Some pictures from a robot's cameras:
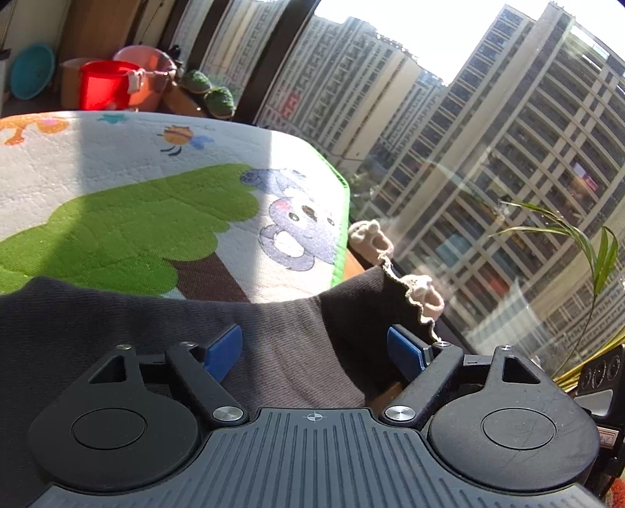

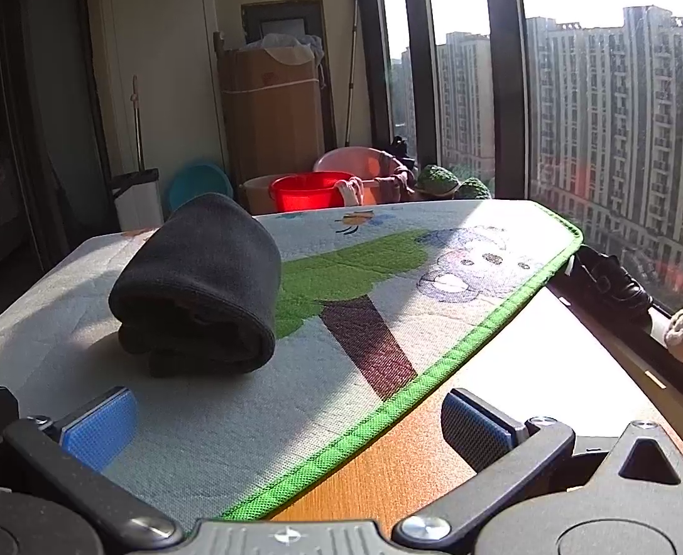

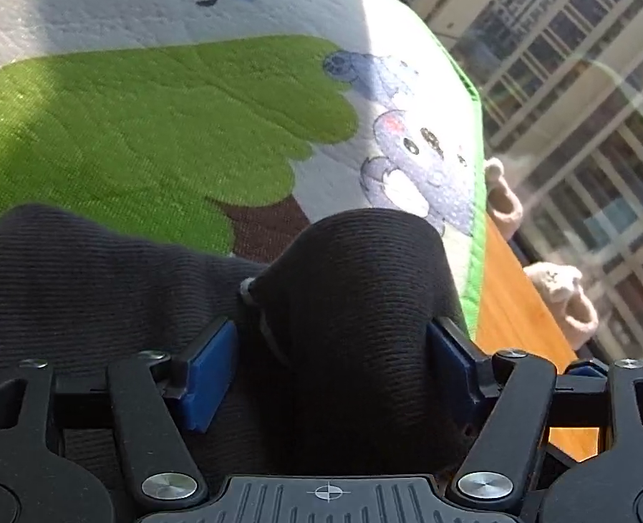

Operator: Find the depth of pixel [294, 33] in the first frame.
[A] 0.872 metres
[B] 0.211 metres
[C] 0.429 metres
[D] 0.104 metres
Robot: A
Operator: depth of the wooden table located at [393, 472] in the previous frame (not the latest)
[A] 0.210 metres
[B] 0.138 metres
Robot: A
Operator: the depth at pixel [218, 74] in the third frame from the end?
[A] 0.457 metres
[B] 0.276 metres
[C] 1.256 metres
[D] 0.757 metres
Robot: C
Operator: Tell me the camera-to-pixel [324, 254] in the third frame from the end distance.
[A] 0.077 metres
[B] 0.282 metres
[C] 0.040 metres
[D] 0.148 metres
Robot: B
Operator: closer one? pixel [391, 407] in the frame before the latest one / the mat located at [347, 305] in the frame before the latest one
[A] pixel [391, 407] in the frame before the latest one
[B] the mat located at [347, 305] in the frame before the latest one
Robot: A
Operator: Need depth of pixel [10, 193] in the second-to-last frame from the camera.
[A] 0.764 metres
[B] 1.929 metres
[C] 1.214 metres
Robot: B
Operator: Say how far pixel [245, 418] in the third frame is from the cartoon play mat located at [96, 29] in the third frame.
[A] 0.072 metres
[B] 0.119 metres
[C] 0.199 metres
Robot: C
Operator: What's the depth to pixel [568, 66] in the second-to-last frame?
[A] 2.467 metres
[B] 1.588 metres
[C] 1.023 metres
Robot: C
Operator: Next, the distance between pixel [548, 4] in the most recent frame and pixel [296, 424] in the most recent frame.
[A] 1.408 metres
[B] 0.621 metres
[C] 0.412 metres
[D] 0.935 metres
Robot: D
